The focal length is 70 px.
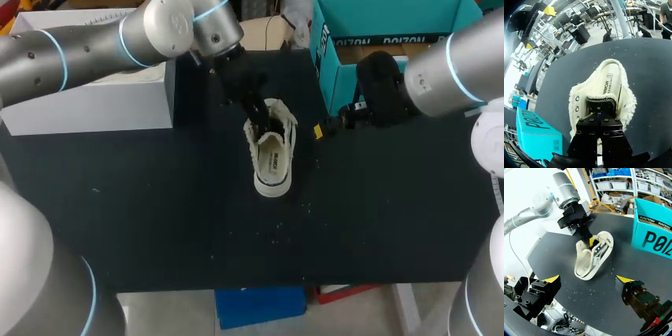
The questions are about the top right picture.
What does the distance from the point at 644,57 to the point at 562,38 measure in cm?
401.7

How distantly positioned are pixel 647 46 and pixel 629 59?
0.10 metres

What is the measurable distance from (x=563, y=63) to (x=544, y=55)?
3731 millimetres

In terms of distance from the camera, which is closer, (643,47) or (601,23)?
(643,47)

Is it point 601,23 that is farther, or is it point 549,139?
point 601,23

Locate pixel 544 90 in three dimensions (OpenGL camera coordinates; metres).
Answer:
(-0.295, -0.042, -0.430)

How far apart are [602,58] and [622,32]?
35.56 inches

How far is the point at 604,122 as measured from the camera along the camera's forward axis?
75mm

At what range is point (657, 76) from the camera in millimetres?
128

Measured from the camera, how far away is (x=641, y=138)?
9.7cm

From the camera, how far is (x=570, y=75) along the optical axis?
1.037 feet

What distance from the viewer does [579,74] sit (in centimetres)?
28.6

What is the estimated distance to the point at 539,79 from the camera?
2655 millimetres

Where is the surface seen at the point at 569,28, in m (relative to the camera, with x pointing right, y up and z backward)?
(-0.616, 1.637, -1.704)

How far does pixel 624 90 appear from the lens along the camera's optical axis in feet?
0.32

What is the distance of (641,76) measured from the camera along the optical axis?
0.512 feet

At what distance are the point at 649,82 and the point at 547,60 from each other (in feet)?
4.42

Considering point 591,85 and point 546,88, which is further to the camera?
point 546,88

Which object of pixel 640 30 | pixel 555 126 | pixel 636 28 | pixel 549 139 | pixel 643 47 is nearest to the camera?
pixel 549 139

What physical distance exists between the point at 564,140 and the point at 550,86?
0.957ft

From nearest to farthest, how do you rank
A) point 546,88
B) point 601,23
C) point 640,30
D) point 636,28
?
point 546,88 < point 640,30 < point 636,28 < point 601,23

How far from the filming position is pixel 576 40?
1.93 meters

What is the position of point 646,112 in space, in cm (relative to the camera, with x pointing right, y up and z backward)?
(12.7, -6.4, -11.7)
